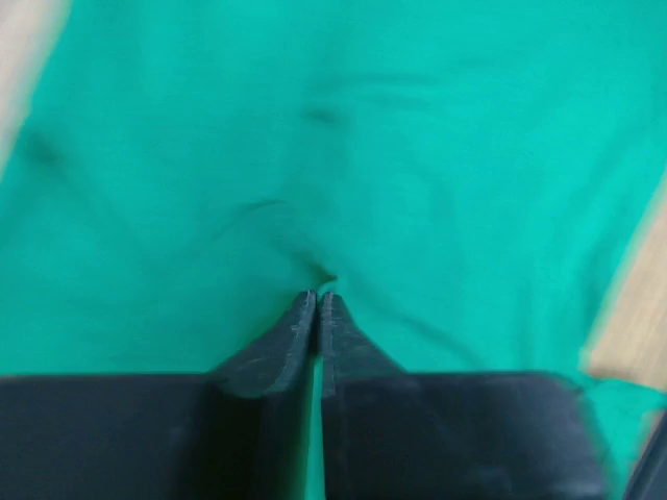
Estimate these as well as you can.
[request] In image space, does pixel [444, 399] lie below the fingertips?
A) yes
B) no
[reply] A
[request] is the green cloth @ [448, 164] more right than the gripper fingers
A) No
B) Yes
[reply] B
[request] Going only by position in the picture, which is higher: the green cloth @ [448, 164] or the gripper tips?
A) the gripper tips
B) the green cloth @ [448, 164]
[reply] B
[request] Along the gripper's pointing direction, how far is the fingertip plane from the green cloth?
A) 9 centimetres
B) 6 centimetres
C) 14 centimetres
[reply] A
